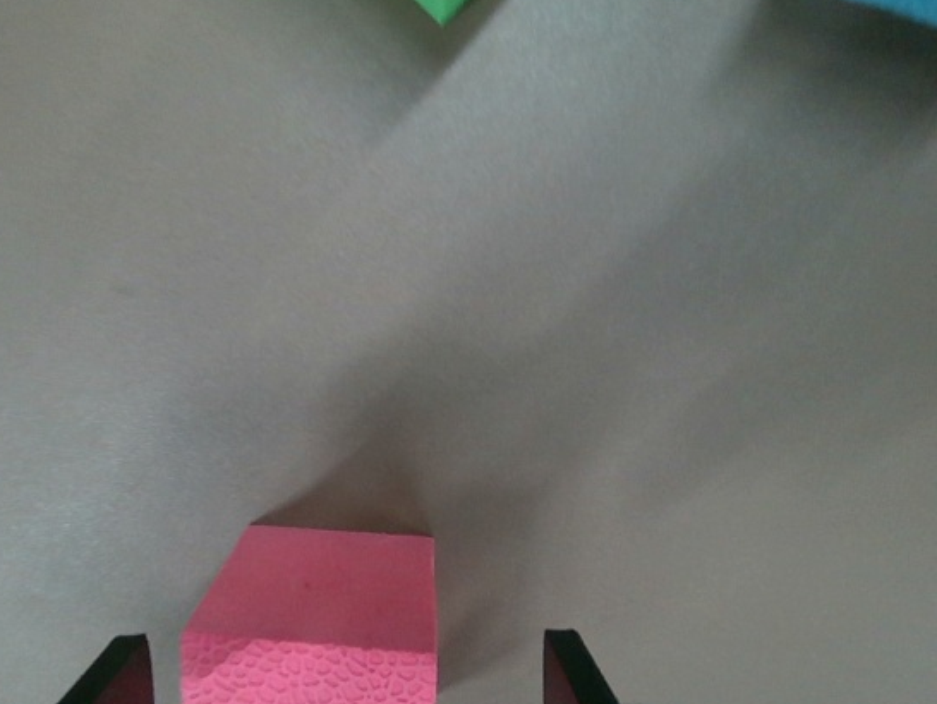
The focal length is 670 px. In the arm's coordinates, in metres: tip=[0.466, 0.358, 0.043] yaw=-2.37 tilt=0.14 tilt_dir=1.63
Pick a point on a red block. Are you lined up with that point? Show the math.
Red block: pixel (313, 668)
Spot straight below the gripper: (348, 644)
Gap right in the picture ≈ -0.004 m
Gap up in the picture ≈ 0.007 m (measured in the arm's xy plane; from this camera angle, the point appears below the landing spot)
Picture right, in the arm's axes = (cos(yaw), sin(yaw)) = (cos(-2.37), sin(-2.37)) = (-0.717, -0.697)
Picture up, in the arm's axes = (-sin(yaw), cos(yaw)) = (0.697, -0.717)
Move = gap right · picture right + gap up · picture up = -0.004 · (-0.717, -0.697) + 0.007 · (0.697, -0.717) = (0.008, -0.002) m
Goal = tip + move = (0.466, 0.358) + (0.008, -0.002) = (0.474, 0.356) m
Length of the move = √(0.008² + (-0.002)²) = 0.008 m
Lined up (within 0.02 m)? 0.008 < 0.02, so yes
